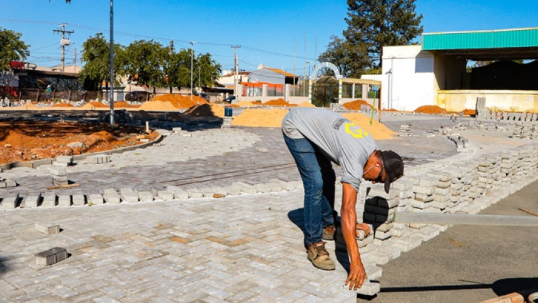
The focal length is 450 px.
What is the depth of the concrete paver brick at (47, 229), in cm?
512.5
